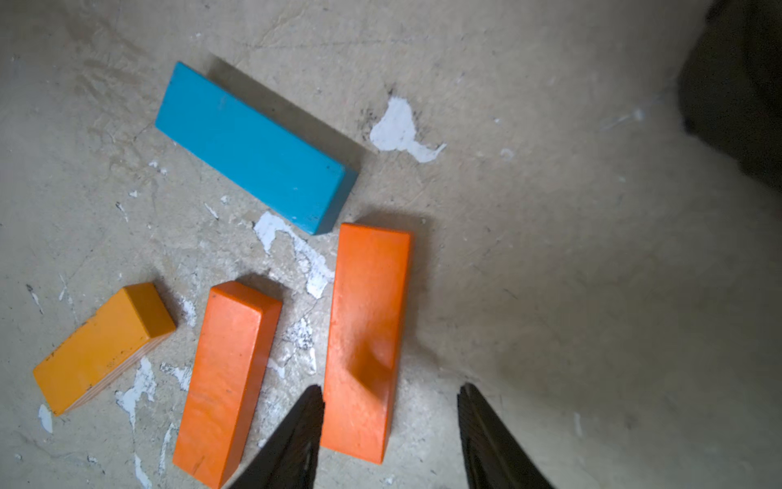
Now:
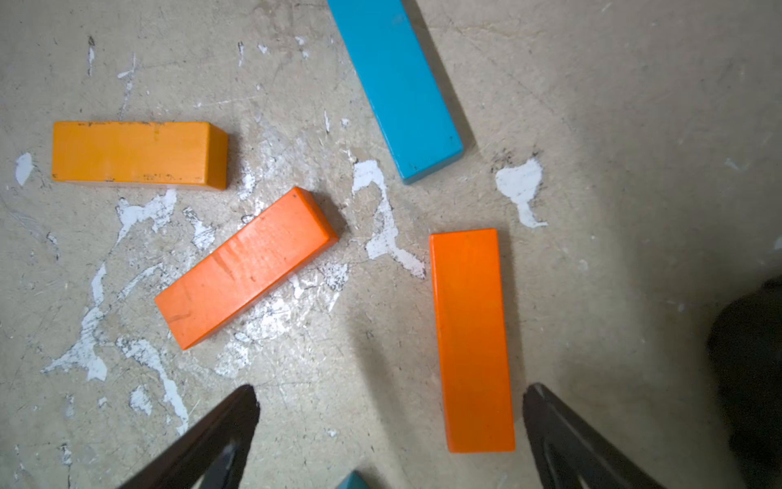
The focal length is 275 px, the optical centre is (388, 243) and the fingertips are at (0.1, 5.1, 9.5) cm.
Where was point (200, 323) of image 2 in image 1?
[215, 458]
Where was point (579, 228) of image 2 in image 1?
[478, 123]
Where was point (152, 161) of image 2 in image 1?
[106, 350]
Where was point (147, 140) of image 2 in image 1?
[93, 336]
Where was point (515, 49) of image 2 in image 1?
[312, 19]
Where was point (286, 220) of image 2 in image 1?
[222, 321]
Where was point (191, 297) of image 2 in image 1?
[196, 440]
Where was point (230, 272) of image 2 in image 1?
[208, 398]
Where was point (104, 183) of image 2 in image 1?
[92, 390]
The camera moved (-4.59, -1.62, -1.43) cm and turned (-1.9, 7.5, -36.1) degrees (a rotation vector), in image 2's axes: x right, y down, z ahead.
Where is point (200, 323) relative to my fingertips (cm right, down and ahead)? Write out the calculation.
Match in image 1: (215, 458)
Lens distortion: small
With the camera's turn undone = (215, 458) rotated by (1.9, -7.5, 36.1) degrees = (60, 302)
Parallax in x = 60 − 200 = -140 px
Pixels from centre = 60 − 388 = -328 px
Depth = (focal length × move right − pixels from centre × move ahead) ÷ parallax = (275 × (-4.59) − (-328) × (-1.43)) ÷ (-140) = (-1262.25 − 469.04) ÷ (-140) = -1731.29 ÷ (-140) = 12.4 cm
Right of the camera ≈ -8.5 cm
Down from the camera ≈ 3.4 cm
From the fingertips = (right, down, depth) − fingertips = (-8.5, 3.4, 12.4) − (0.1, 5.1, 9.5) = (-8.6, -1.7, 2.9) cm
Is that point where the fingertips would close? no
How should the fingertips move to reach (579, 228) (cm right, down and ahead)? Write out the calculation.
Match in image 1: (478, 123)
Lens distortion: small
With the camera's turn undone = (478, 123) rotated by (1.9, -7.5, 36.1) degrees = (496, 182)
Parallax in x = 496 − 579 = -83 px
Pixels from centre = 496 − 388 = 108 px
Depth = (focal length × move right − pixels from centre × move ahead) ÷ parallax = (275 × (-4.59) − 108 × (-1.43)) ÷ (-83) = (-1262.25 − (-154.44)) ÷ (-83) = -1107.81 ÷ (-83) = 13.3 cm
Right of the camera = (x − centre x) × depth ÷ focal length = (579 − 388) × 13.3 ÷ 275 = 9.2 cm
Down from the camera = (y − centre y) × depth ÷ focal length = (228 − 243) × 13.3 ÷ 275 = -0.7 cm
From the fingertips = (right, down, depth) − fingertips = (9.2, -0.7, 13.3) − (0.1, 5.1, 9.5) = (9.1, -5.8, 3.8) cm
Is that point where the fingertips would close? no
